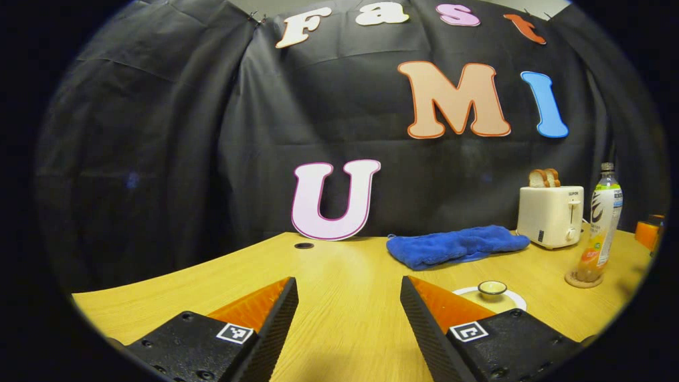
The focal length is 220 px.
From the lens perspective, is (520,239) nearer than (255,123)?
Yes

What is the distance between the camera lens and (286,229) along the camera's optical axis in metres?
0.74

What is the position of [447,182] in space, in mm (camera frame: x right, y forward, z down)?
(336, 606, -28)

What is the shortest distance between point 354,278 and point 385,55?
2.625 ft

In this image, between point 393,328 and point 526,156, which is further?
point 526,156

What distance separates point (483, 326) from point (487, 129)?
698mm

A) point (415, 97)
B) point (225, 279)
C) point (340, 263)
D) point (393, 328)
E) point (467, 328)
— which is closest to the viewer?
point (467, 328)

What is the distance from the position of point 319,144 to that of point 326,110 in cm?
13.8

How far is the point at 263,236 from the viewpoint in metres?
0.76

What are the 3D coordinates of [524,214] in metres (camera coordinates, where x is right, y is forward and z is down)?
(0.539, 0.454, 0.081)

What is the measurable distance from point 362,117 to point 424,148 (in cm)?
23.1

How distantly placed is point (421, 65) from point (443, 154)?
36.5 cm

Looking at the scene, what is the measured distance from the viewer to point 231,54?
0.61 m

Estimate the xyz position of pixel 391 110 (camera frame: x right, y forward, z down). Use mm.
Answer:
(166, 639, -300)

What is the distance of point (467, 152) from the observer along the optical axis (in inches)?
22.80

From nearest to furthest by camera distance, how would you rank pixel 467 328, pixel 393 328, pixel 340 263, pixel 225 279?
pixel 467 328, pixel 393 328, pixel 225 279, pixel 340 263

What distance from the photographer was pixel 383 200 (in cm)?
66.6

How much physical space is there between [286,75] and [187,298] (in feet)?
2.83

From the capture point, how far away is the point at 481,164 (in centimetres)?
56.8

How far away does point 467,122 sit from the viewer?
567 mm

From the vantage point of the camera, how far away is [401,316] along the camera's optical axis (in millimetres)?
223

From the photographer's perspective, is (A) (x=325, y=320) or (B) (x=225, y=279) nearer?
(A) (x=325, y=320)

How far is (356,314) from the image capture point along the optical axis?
0.782 ft
